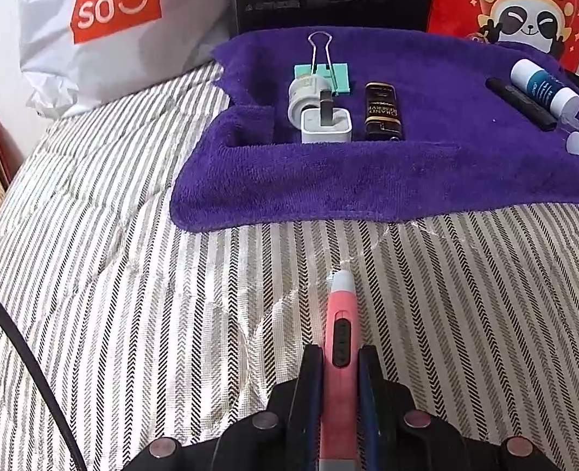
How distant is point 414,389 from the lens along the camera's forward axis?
0.110 metres

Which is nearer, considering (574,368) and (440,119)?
(574,368)

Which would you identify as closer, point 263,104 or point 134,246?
point 134,246

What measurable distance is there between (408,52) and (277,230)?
24.0 cm

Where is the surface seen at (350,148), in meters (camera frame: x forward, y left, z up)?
(0.144, -0.026, 0.039)

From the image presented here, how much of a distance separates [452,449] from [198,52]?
36.7 centimetres

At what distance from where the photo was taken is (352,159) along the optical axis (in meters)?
0.145

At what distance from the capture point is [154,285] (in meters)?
0.151

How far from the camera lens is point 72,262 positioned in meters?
0.166

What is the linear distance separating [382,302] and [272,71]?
215 mm

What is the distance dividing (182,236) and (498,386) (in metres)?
0.165

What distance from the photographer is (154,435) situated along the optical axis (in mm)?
106

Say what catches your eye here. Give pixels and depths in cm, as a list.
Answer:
- striped bedcover [127,328]: 13.7 cm
- pink pen [340,356]: 10.8 cm

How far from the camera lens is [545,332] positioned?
0.379 ft

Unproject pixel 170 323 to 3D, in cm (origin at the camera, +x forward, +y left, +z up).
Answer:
(13.7, 5.4, -3.7)

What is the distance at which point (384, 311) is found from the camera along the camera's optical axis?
132mm

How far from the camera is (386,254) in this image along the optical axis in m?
0.151

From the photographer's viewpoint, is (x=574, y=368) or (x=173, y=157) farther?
(x=173, y=157)
